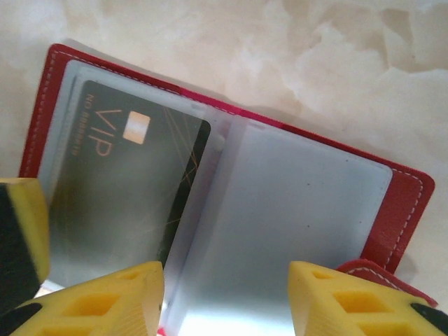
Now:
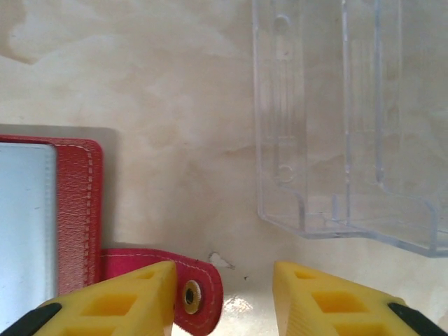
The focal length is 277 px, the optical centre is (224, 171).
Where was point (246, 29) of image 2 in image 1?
out of view
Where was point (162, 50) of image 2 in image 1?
out of view
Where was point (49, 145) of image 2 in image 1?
moved
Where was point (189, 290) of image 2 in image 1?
moved
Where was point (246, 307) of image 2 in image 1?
out of view
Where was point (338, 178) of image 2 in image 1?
out of view
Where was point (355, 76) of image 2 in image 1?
out of view
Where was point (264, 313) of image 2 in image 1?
out of view
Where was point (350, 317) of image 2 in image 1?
on the gripper
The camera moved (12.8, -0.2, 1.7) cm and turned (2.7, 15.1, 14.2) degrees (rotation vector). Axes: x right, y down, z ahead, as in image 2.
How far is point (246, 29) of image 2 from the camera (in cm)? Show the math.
In image 1: out of view, so can't triangulate
Estimated depth ≈ 11.2 cm
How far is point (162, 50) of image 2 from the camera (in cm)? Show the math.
In image 1: out of view, so can't triangulate
Estimated depth ≈ 10.8 cm
